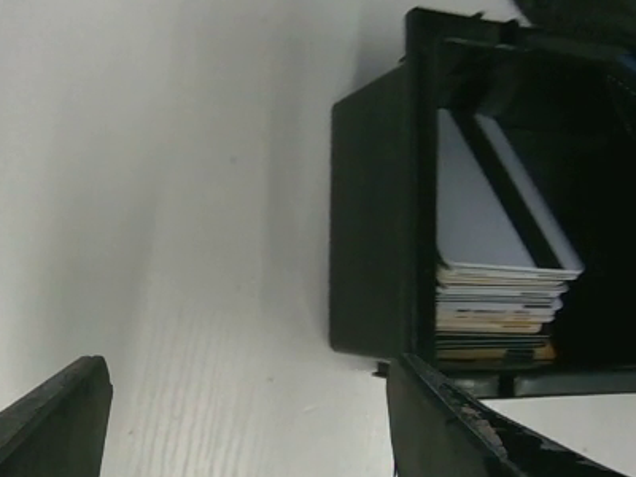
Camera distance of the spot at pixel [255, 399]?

Roughly 26.5 cm.

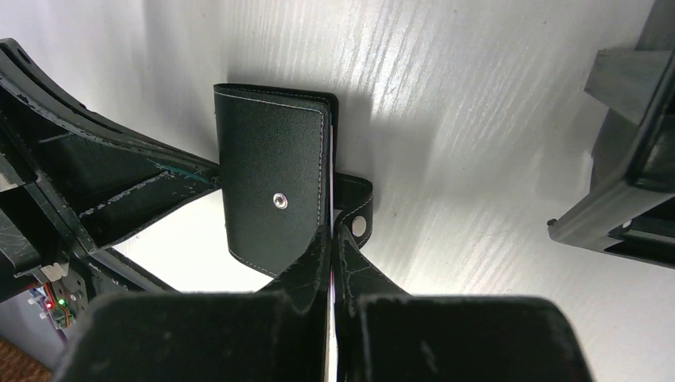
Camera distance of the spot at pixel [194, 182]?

Roughly 20.3 cm.

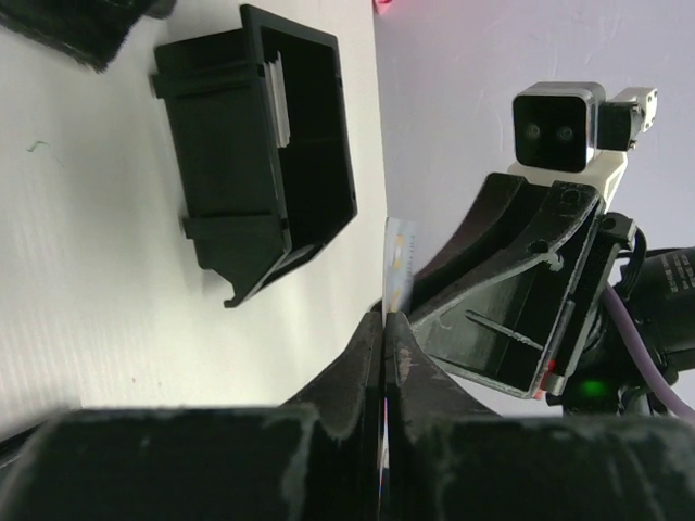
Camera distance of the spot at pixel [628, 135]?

Roughly 22.2 cm.

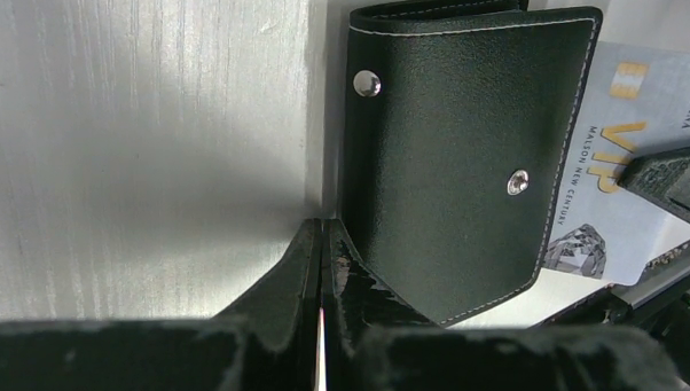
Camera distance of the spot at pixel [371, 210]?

Roughly 13.7 cm.

